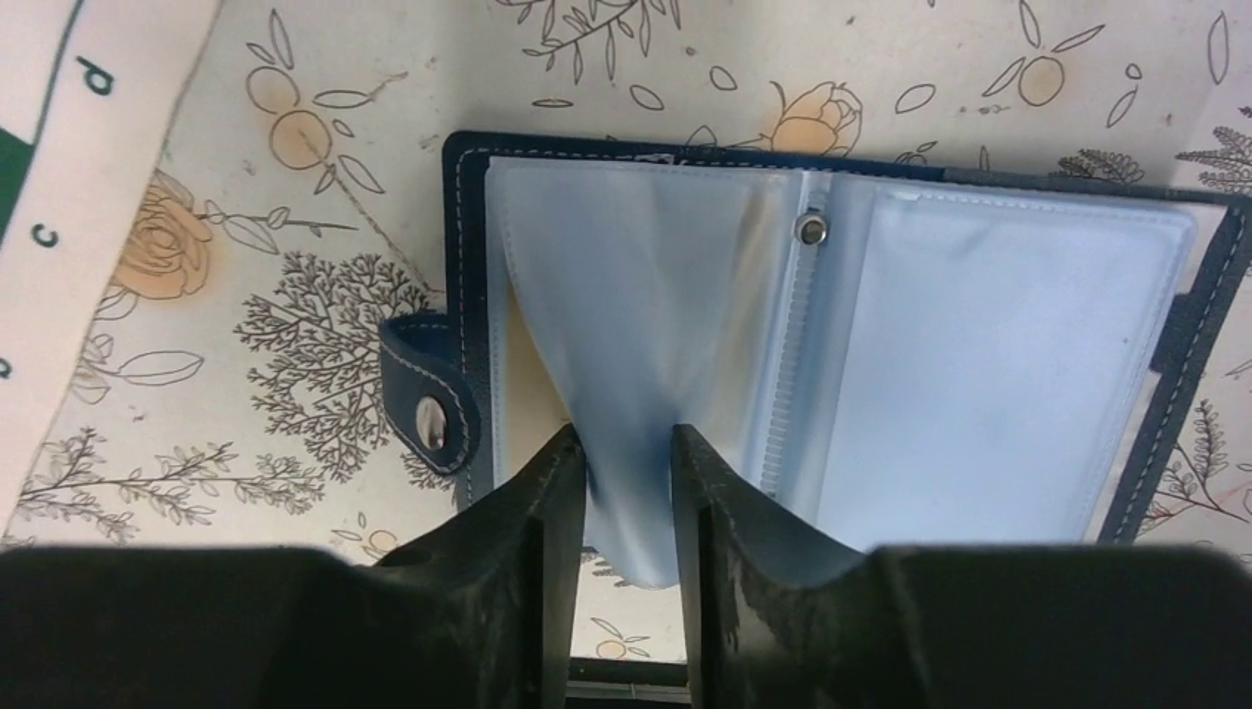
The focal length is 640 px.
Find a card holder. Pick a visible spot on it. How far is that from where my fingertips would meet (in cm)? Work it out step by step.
Where the fingertips would meet: at (628, 440), depth ≈ 14.9 cm
Card holder: at (923, 368), depth ≈ 14.4 cm
Ahead = object depth − fingertip depth = 14.4 − 14.9 = -0.5 cm
Right of the fingertips ≈ 6.7 cm
Down from the fingertips ≈ -1.7 cm
Total distance = √(ahead² + right² + down²) = √((-0.5)² + 6.7² + (-1.7)²) = 6.9 cm
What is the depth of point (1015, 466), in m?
0.155
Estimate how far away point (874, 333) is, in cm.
14.1
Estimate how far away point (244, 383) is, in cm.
15.0
